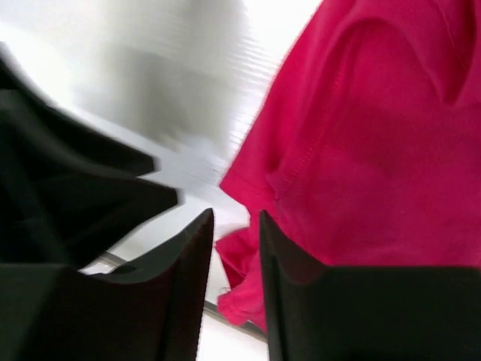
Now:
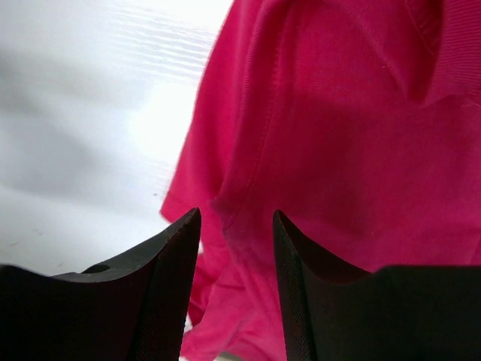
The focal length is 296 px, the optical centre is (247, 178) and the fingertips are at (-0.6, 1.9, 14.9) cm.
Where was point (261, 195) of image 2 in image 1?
[308, 176]
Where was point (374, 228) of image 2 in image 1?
[404, 210]
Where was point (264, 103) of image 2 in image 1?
[324, 104]
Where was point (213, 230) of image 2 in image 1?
[267, 200]
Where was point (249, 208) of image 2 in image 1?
[299, 186]
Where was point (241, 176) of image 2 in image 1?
[296, 159]
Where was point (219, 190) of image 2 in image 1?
[276, 169]
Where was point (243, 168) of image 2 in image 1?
[298, 151]
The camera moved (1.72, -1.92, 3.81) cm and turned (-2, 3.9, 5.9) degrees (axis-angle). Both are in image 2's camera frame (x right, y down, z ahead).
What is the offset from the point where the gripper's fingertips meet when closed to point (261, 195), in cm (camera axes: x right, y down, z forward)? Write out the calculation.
Same point in image 1: (308, 176)
Lens distortion: small
With the camera's turn undone = (308, 176) rotated by (2, -3.9, -5.9) degrees = (286, 161)
Parallax in y = 161 - 195 = -34 px
Pixels from centre = 161 - 178 = -17 px
Depth = (focal length · move down - pixels from centre · move ahead) / parallax = (296 · (-1.92) - (-17) · 3.81) / (-34) = (-568.32 - (-64.77)) / (-34) = -503.55 / (-34) = 14.8 cm
Right of the camera = (x - centre x) · depth / focal length = (261 - 247) · 14.8 / 296 = 0.7 cm
Down from the camera = (y - centre y) · depth / focal length = (195 - 178) · 14.8 / 296 = 0.9 cm
From the fingertips = (right, down, depth) - fingertips = (0.7, 0.9, 14.8) - (-0.6, 1.9, 14.9) = (1.3, -1.0, -0.1) cm
Would the fingertips close on that exact spot? maybe
